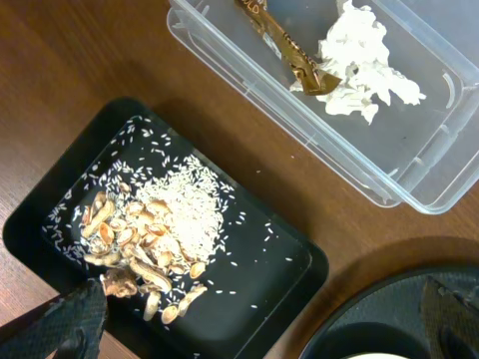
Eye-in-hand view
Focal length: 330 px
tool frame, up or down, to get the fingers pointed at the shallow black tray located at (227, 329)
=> down
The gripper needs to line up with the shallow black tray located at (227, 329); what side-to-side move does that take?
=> 42 mm to the left
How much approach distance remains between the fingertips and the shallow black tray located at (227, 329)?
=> about 168 mm
